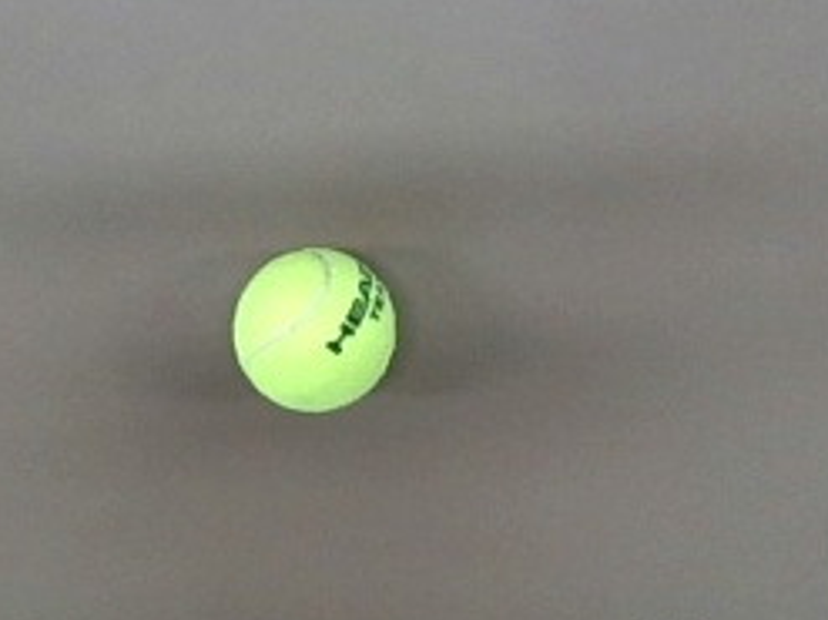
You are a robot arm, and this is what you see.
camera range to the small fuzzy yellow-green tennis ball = 19 in.
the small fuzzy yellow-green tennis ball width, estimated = 2 in.
